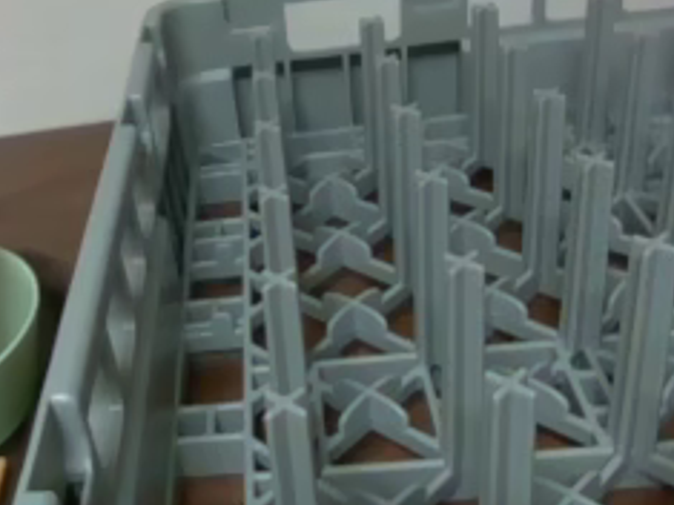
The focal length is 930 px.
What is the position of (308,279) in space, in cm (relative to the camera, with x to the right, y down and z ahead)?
(-1.4, 1.2, 42.3)

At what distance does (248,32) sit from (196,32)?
1.10 inches

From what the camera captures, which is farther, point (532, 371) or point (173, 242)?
point (173, 242)

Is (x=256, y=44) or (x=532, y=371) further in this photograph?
(x=256, y=44)

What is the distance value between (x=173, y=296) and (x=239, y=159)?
0.15 meters

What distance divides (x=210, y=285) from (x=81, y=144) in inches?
8.16

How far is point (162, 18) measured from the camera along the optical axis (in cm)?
47.1

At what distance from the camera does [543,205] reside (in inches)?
16.34

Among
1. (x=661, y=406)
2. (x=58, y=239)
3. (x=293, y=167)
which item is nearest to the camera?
(x=661, y=406)

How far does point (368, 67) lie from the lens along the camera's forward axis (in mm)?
495

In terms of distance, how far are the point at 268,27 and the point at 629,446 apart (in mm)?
294

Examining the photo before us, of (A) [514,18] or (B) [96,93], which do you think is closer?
(A) [514,18]

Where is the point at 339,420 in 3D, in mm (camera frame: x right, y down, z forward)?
(0, 60, 339)

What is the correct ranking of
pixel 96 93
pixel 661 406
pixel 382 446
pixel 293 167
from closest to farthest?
pixel 661 406, pixel 382 446, pixel 293 167, pixel 96 93

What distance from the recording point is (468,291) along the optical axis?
28.4 centimetres

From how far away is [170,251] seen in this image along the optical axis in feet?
1.26

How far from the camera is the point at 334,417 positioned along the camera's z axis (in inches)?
13.85

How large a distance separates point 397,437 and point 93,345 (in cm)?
13.5

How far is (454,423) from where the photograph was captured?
1.000 ft

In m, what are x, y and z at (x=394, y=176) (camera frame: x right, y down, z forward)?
(0.024, -0.034, 0.432)

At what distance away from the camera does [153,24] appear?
1.512ft

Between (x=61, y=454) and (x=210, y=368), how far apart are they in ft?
0.53

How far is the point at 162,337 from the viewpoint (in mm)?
332
